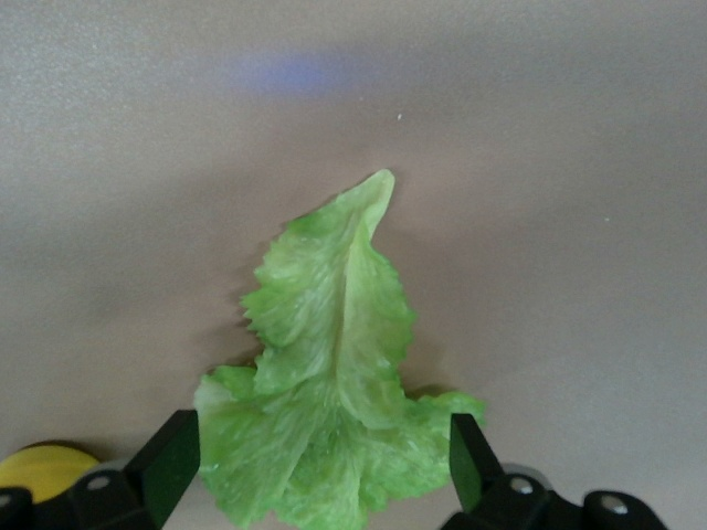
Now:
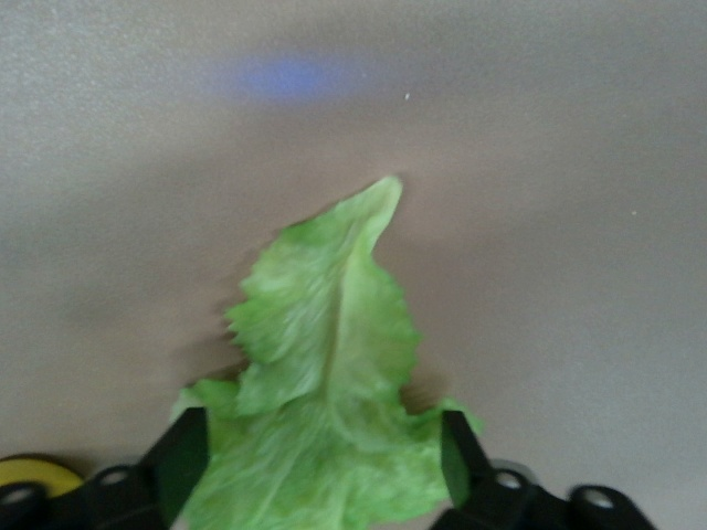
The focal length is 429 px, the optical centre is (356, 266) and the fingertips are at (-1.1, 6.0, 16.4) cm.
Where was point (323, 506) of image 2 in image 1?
[340, 481]
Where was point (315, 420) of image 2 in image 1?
[327, 399]
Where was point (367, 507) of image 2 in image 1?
[383, 481]
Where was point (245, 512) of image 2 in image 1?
[267, 487]
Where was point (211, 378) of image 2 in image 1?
[229, 363]
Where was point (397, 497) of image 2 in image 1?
[410, 471]
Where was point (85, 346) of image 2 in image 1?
[111, 338]
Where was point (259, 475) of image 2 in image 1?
[278, 451]
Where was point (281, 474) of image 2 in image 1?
[297, 451]
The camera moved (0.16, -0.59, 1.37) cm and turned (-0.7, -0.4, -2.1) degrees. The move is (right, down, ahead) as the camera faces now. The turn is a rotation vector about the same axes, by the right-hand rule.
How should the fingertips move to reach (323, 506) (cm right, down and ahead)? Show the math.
Same point in image 1: (340, 481)
Lens distortion: small
With the camera's turn undone = (340, 481) rotated by (0.7, 0.4, 2.1) degrees = (335, 474)
Disparity in y = 474 − 506 = -32 px
Pixels from centre = 474 − 266 = 208 px
Depth = (focal length × move down − pixels from centre × move ahead) ÷ disparity = (429 × (-0.59) − 208 × 1.37) ÷ (-32) = (-253.11 − 284.96) ÷ (-32) = -538.07 ÷ (-32) = 16.8 cm
Right of the camera = (x − centre x) × depth ÷ focal length = (323 − 356) × 16.8 ÷ 429 = -1.3 cm
Down from the camera = (y − centre y) × depth ÷ focal length = (506 − 266) × 16.8 ÷ 429 = 9.4 cm
Offset = (right, down, depth) − fingertips = (-1.3, 9.4, 16.8) − (-1.1, 6.0, 16.4) = (-0.2, 3.4, 0.4) cm
Would closing now pinch that exact spot? no
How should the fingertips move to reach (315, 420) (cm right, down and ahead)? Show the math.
Same point in image 1: (327, 399)
Lens distortion: small
With the camera's turn undone = (327, 399) rotated by (0.7, 0.4, 2.1) degrees = (325, 392)
Disparity in y = 392 − 420 = -28 px
Pixels from centre = 392 − 266 = 126 px
Depth = (focal length × move down − pixels from centre × move ahead) ÷ disparity = (429 × (-0.59) − 126 × 1.37) ÷ (-28) = (-253.11 − 172.62) ÷ (-28) = -425.73 ÷ (-28) = 15.2 cm
Right of the camera = (x − centre x) × depth ÷ focal length = (315 − 356) × 15.2 ÷ 429 = -1.5 cm
Down from the camera = (y − centre y) × depth ÷ focal length = (420 − 266) × 15.2 ÷ 429 = 5.5 cm
Offset = (right, down, depth) − fingertips = (-1.5, 5.5, 15.2) − (-1.1, 6.0, 16.4) = (-0.4, -0.5, -1.2) cm
Would closing now pinch that exact spot? yes
